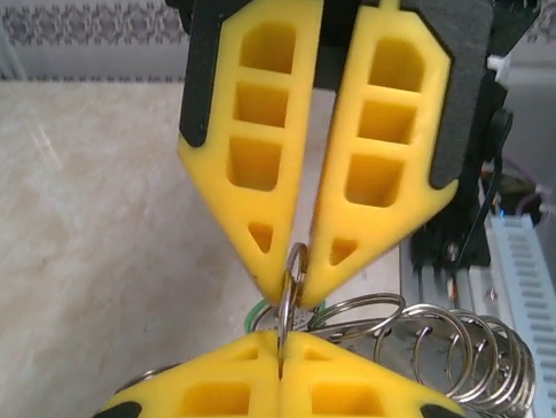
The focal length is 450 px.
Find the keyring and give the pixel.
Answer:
(288, 311)

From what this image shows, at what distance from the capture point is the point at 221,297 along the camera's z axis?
16.41 inches

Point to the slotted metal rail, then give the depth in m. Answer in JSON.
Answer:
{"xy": [542, 314], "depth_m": 0.376}

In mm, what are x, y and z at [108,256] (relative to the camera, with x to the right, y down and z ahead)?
(-175, 49, 465)

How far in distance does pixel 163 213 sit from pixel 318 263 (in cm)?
43.7

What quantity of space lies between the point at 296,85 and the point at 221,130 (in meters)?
0.02

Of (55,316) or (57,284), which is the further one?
(57,284)

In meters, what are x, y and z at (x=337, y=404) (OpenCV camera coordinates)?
(0.010, 0.032, 0.075)

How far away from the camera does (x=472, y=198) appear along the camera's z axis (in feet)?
1.46

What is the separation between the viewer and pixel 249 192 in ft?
0.30

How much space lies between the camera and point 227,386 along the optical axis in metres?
0.07

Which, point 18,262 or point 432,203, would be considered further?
point 18,262

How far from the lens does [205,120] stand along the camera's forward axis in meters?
0.09

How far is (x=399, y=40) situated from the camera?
0.09m

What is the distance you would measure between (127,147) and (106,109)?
4.88 inches

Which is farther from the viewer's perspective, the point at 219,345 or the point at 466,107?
the point at 219,345

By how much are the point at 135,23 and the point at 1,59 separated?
0.29m

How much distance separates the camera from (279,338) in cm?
8.7

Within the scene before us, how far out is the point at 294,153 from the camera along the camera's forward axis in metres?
0.09
